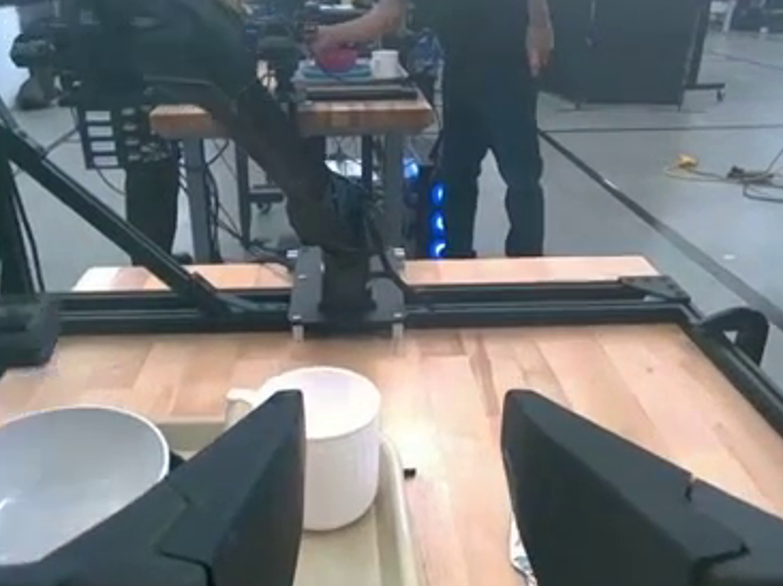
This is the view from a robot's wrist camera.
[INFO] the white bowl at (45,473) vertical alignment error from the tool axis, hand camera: Down by 221 mm.
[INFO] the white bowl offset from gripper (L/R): Left by 226 mm.
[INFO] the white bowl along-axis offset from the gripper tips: 319 mm.
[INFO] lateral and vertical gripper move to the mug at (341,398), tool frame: Left by 17 mm, then down by 170 mm.
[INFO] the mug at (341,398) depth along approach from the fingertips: 337 mm.
